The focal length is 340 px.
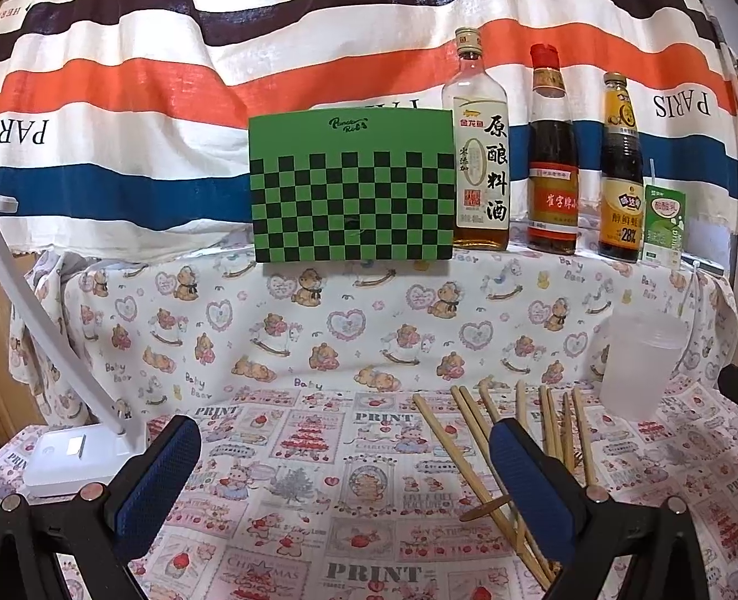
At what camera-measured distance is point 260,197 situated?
0.269 m

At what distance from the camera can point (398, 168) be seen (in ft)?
0.865

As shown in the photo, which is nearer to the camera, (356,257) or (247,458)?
(247,458)

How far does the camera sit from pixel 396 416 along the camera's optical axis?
0.994 feet

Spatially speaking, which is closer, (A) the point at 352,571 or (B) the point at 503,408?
(A) the point at 352,571

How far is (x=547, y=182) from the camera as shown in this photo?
12.67 inches

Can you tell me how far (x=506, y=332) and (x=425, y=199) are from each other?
162 millimetres

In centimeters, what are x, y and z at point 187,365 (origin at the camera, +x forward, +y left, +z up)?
(33.4, 20.1, -7.1)

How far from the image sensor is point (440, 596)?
12.7 cm

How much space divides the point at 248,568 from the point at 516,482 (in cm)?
16.0

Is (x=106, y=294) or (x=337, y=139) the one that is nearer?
(x=337, y=139)

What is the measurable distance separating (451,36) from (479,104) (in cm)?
14.8

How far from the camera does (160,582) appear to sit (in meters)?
0.115

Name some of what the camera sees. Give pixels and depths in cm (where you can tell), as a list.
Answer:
- green checkered box (352, 186): 26.8 cm
- white desk lamp (72, 448): 18.8 cm
- translucent plastic cup (638, 365)

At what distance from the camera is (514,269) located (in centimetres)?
31.3

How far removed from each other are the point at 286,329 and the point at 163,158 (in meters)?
0.224

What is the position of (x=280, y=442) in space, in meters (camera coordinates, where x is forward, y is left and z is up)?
(0.262, 0.073, -0.119)

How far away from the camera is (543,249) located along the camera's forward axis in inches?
13.68
